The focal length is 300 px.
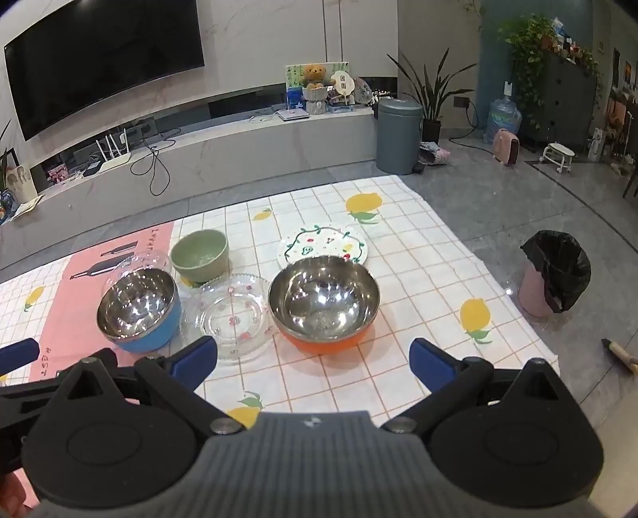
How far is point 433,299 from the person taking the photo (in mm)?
403

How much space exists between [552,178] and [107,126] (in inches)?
115.12

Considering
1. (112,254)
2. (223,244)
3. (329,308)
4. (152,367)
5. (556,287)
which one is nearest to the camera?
(152,367)

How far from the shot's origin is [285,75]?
1.441 metres

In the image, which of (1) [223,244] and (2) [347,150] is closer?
(1) [223,244]

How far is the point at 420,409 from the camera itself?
0.063 metres

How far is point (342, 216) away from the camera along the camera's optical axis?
0.564 m

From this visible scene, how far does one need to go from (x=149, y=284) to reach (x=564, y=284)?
985 mm

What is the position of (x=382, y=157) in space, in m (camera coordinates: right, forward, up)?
(0.376, 1.556, 0.620)

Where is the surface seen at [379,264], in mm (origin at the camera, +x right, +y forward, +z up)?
(101, 462, 6)

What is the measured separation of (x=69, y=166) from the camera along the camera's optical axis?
1.305 metres

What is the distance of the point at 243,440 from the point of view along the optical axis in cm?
5.0

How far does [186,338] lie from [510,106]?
2.524 m

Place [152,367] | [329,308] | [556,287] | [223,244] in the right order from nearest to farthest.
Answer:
[152,367] → [329,308] → [223,244] → [556,287]

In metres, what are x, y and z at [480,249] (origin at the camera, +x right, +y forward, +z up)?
(0.664, 1.066, 0.075)

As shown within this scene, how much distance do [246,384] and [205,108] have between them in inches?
64.85

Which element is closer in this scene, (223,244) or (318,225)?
(223,244)

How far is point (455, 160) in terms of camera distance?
67.06 inches

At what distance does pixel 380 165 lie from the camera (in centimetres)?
159.9

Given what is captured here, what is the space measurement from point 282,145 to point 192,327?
1318 mm

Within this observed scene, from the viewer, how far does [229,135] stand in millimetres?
1364

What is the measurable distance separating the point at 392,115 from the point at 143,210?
1416 millimetres
